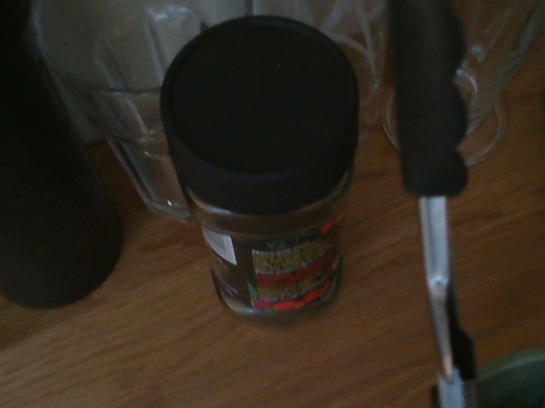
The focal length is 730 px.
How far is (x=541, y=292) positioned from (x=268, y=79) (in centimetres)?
21.6

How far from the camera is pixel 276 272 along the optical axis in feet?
0.966

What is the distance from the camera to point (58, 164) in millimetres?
287

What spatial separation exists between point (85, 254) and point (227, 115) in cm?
14.6

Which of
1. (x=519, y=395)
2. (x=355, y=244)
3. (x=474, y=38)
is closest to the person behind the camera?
(x=519, y=395)

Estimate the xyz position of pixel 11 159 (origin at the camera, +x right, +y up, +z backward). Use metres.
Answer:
(-0.091, 0.016, -0.259)

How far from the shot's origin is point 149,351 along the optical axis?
36.5 centimetres

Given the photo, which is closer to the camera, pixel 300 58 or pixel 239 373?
pixel 300 58

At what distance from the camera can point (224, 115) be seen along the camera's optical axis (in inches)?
9.11

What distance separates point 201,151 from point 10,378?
19.6cm

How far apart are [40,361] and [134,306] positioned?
51mm

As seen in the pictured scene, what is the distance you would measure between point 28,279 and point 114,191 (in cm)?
8.0

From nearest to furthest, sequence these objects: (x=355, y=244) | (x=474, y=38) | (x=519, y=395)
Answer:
1. (x=519, y=395)
2. (x=474, y=38)
3. (x=355, y=244)

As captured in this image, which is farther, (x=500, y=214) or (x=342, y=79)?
(x=500, y=214)

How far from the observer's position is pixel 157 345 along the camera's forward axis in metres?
0.366

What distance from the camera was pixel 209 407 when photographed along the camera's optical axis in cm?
35.2

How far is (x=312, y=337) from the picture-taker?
368mm

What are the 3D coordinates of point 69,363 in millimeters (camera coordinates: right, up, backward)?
(-98, -77, -362)

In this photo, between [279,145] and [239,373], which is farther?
[239,373]

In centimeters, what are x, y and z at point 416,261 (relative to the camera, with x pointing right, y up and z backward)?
(7.6, -3.0, -38.5)

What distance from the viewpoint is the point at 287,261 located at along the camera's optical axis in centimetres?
28.5

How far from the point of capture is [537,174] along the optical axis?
0.407 metres

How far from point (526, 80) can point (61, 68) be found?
0.910 feet
